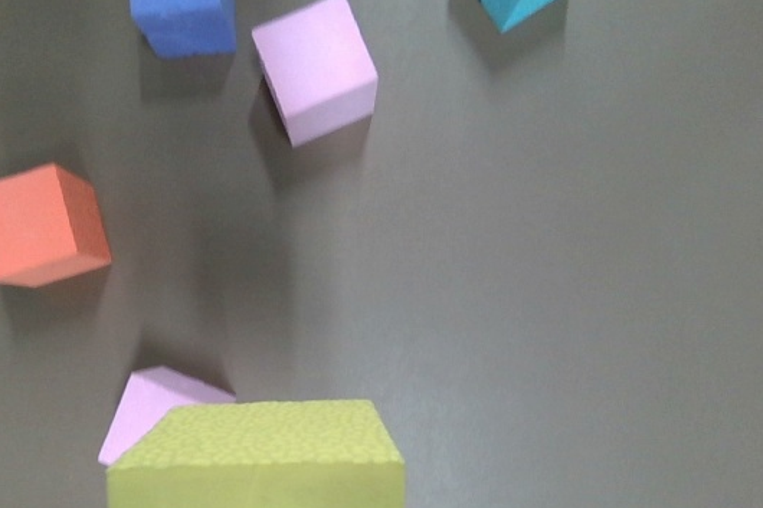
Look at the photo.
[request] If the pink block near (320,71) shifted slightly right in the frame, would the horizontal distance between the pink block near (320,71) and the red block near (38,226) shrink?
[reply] No.
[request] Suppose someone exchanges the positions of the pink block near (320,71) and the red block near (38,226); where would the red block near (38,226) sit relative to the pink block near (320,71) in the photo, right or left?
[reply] Right.
